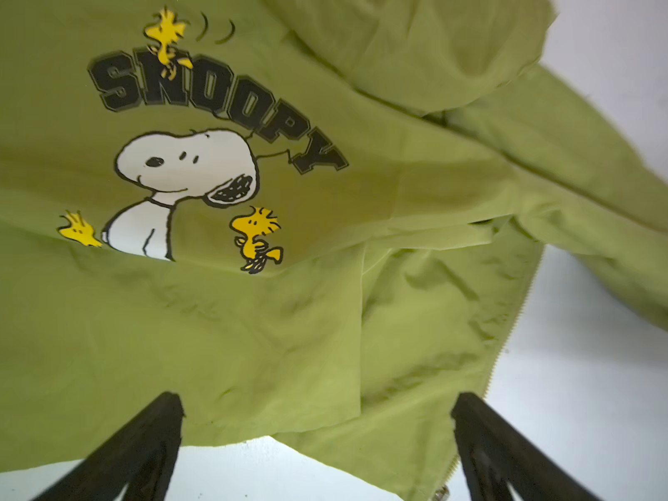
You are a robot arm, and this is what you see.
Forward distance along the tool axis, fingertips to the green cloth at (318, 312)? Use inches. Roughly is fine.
About 5 inches.
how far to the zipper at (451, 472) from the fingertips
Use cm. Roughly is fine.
That's about 27 centimetres.
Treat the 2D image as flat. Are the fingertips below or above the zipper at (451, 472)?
In the 2D image, the fingertips are above the zipper at (451, 472).
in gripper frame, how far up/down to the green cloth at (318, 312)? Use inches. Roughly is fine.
Move 2 inches down.
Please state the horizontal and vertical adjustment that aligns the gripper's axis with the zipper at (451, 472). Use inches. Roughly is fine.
It's 5 inches right and 9 inches down.
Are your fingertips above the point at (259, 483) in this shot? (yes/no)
Yes.
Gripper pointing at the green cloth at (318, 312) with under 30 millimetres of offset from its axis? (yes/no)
no
